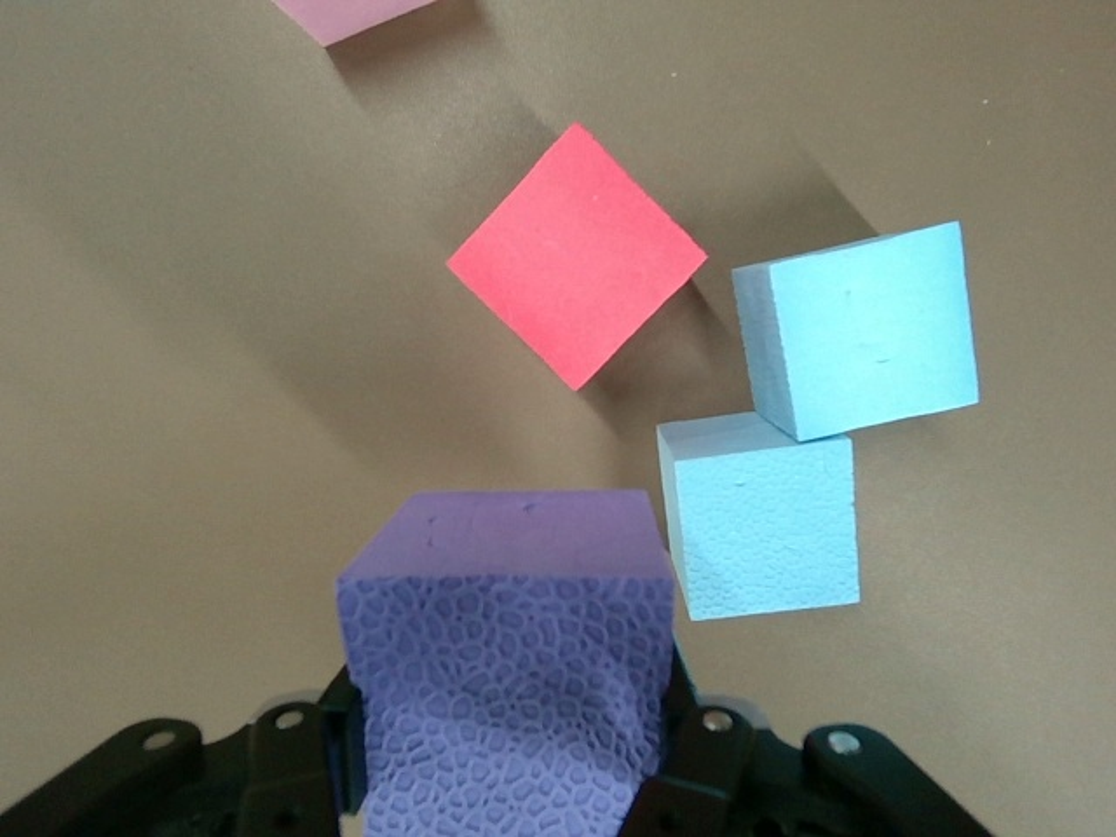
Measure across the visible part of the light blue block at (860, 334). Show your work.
Actual size: about 5.9 cm
Endpoints: (842, 247), (880, 422)
Size in pixels = sqrt((880 - 842)^2 + (422 - 247)^2) = 179 px
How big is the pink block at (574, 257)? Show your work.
Actual size: about 6.0 cm
Endpoints: (508, 324), (643, 190)
Size in pixels = sqrt((643 - 508)^2 + (324 - 190)^2) = 190 px
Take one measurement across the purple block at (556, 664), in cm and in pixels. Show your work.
Actual size: about 5.9 cm
Endpoints: (349, 664), (670, 664)
Size in pixels = 670 - 349 = 321 px
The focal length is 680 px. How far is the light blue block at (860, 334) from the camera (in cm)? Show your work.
Depth = focal length * actual size / size in pixels = 680 * 5.9 / 179 = 22.4 cm
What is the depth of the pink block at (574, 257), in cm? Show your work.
Depth = focal length * actual size / size in pixels = 680 * 6.0 / 190 = 21.5 cm
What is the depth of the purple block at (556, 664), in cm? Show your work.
Depth = focal length * actual size / size in pixels = 680 * 5.9 / 321 = 12.5 cm
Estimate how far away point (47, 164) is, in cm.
27.7
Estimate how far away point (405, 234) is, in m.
0.277
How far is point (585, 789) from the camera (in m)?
0.126
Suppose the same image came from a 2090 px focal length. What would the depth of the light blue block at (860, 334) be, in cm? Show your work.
Depth = focal length * actual size / size in pixels = 2090 * 5.9 / 179 = 68.9 cm
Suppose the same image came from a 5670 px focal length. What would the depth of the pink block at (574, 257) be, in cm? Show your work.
Depth = focal length * actual size / size in pixels = 5670 * 6.0 / 190 = 179.1 cm
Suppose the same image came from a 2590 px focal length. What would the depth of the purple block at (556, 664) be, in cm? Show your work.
Depth = focal length * actual size / size in pixels = 2590 * 5.9 / 321 = 47.6 cm
